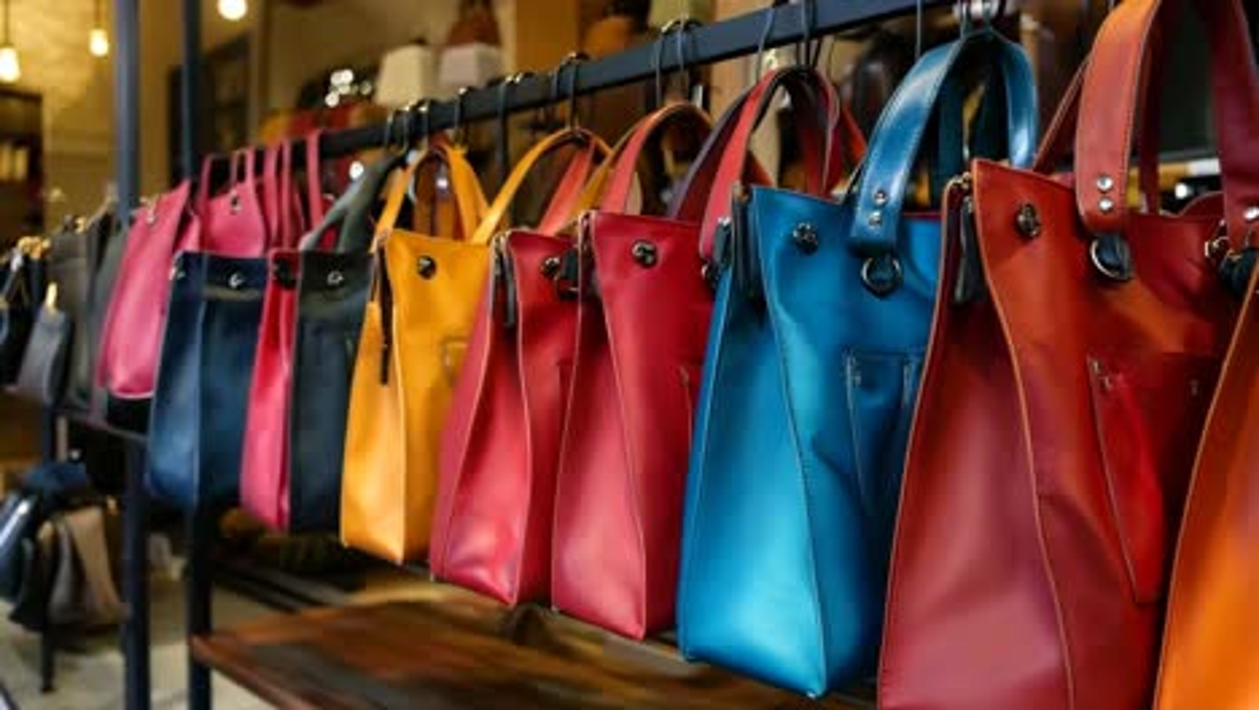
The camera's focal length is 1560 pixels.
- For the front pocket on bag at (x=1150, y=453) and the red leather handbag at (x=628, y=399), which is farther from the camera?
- The red leather handbag.
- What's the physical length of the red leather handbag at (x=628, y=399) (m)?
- Roughly 0.396 m.
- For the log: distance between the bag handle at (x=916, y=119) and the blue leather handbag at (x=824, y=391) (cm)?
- Roughly 19.5 cm.
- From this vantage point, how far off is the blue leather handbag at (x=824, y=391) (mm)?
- Roughly 1063 mm.
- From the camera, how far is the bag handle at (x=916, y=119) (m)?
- Roughly 1.065 m.
